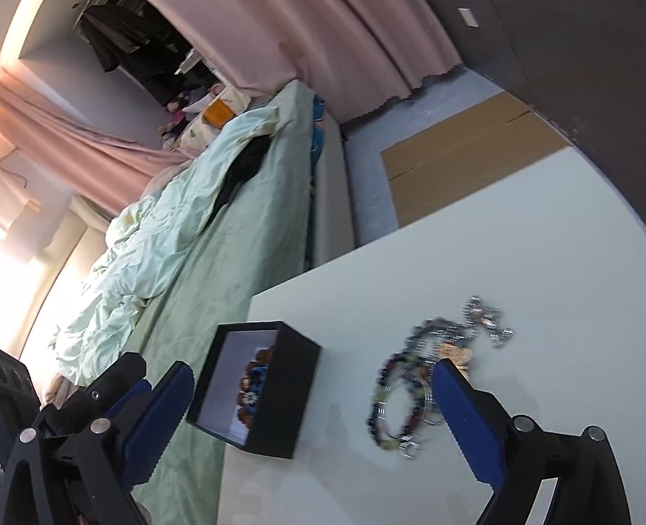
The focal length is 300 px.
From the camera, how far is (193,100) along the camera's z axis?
2063mm

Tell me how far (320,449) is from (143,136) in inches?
96.69

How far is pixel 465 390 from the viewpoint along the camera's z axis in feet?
0.273

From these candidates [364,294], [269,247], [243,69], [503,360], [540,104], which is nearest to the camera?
[503,360]

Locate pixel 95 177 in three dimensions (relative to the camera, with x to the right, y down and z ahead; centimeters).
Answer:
(-173.3, -68.6, 174.6)

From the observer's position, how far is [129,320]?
31.64 inches

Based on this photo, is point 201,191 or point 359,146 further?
point 359,146

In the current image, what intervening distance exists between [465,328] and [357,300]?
0.387 feet

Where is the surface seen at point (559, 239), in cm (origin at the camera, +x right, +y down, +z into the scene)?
(19.2, -2.2, 18.7)

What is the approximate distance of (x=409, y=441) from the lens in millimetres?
183

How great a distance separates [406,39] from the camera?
3.791 ft

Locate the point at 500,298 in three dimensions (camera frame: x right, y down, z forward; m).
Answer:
(0.137, 0.026, 0.201)

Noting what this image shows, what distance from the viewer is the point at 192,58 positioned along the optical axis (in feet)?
4.478

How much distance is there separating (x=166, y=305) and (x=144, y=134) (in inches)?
76.74

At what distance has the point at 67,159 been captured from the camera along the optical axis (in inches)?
61.30

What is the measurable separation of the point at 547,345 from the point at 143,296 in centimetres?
93.5

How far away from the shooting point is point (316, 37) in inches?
45.86

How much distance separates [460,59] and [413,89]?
34.4cm

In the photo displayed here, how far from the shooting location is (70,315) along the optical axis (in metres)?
1.047

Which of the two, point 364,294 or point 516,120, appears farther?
point 516,120

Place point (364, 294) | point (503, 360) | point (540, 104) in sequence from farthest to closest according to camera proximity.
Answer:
point (540, 104) → point (364, 294) → point (503, 360)

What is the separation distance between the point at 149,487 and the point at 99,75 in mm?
2805

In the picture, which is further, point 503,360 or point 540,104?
point 540,104
